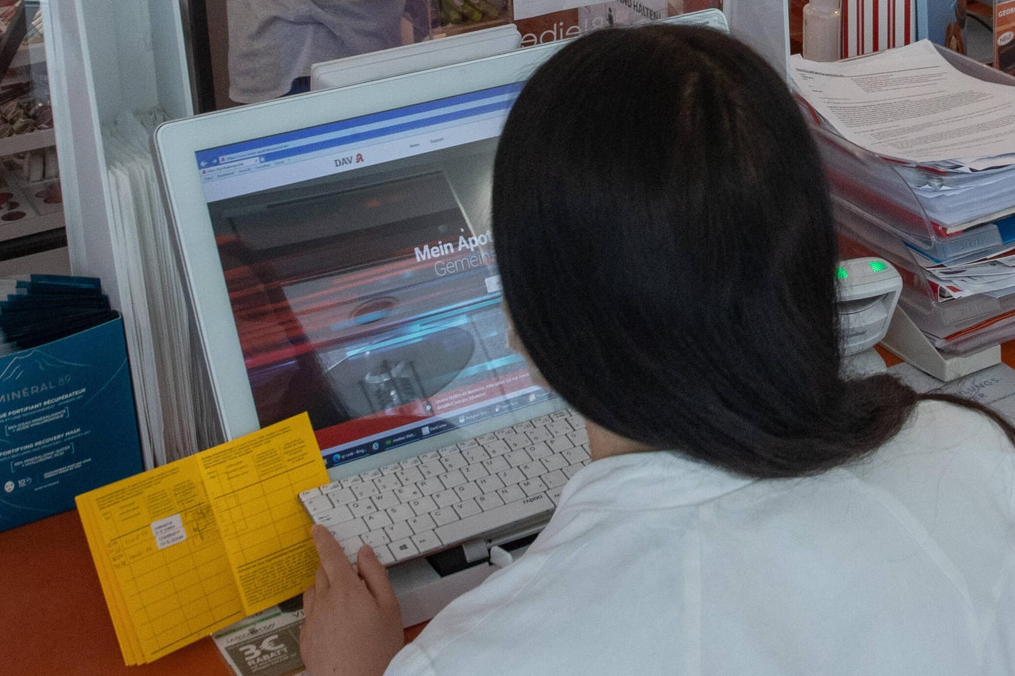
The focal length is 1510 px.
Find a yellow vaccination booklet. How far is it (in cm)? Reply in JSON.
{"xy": [204, 537], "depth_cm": 116.3}
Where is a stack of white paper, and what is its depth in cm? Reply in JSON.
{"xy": [153, 300], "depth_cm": 127.8}
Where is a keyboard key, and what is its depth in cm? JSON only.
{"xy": [494, 518], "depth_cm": 117.9}
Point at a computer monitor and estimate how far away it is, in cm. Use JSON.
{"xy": [358, 258], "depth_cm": 123.6}
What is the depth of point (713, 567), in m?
0.901
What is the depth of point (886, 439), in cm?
97.6
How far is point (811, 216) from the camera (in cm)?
91.7
